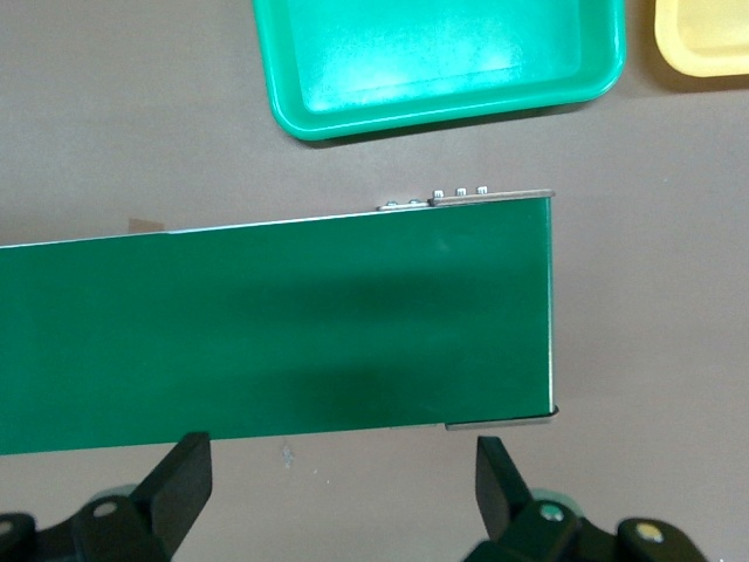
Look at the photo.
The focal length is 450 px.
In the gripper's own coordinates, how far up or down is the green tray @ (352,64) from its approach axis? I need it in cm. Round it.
Shift 20 centimetres up.
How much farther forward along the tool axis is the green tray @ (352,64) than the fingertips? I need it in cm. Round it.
Around 20 centimetres forward.
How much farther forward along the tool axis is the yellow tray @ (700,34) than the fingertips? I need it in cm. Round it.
Around 19 centimetres forward.
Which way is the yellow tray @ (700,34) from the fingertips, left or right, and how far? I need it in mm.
Looks like 250 millimetres right.
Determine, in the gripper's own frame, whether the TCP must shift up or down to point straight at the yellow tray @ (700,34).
Go up.
